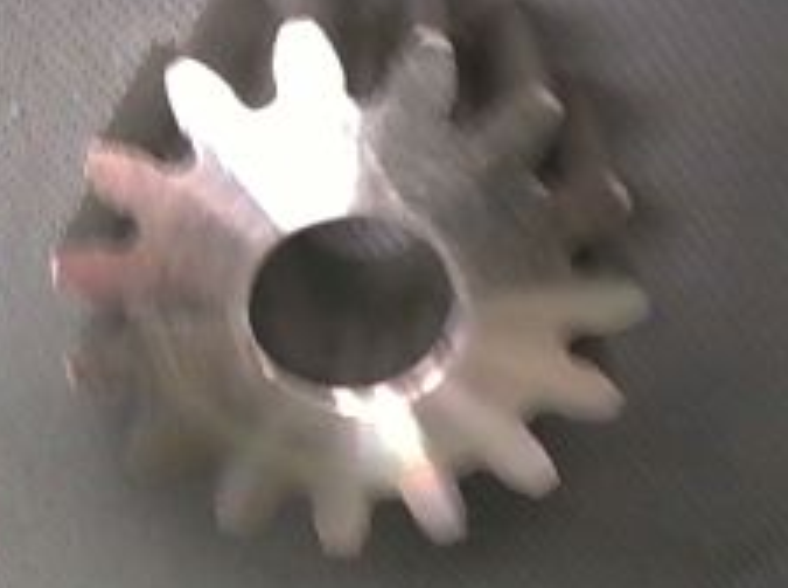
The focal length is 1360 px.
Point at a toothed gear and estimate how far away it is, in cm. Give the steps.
Position in the image: (176, 236)
Endpoints: (133, 414), (580, 106)
Apparent size = √((580 − 133)² + (414 − 106)²) = 543 px
Real size ≈ 4.5 cm
Distance = focal length × real size ÷ apparent size = 1360 × 4.5 ÷ 543 = 11.3 cm
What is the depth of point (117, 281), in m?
0.105
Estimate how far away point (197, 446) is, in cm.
10.9
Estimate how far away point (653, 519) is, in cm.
13.8
